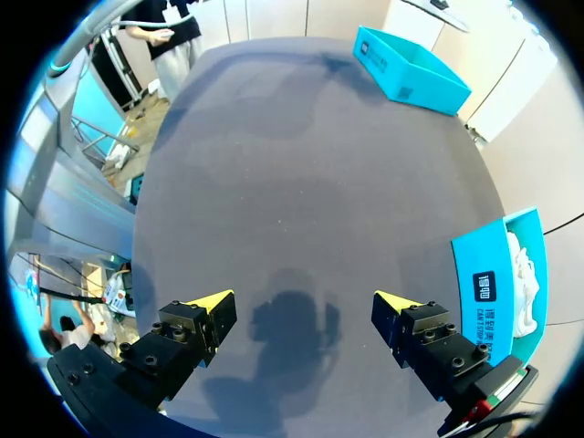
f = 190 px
Query: For this image, determine the depth of point column 352, row 109.
Result: 396 millimetres
Query: Estimate depth: point column 175, row 319.
Result: 63 millimetres
Query: Distance from point column 356, row 204 to point column 396, row 292?
Result: 165 millimetres
Query: How far is point column 175, row 319 to point column 215, row 81?
Result: 642 millimetres
Query: Distance of point column 155, row 278 relative to point column 310, row 97?
Result: 522 millimetres
Query: Looking at this photo, what's the depth of point column 356, row 204?
Result: 320 millimetres
Query: What is the depth value of point column 310, row 97?
Result: 402 millimetres
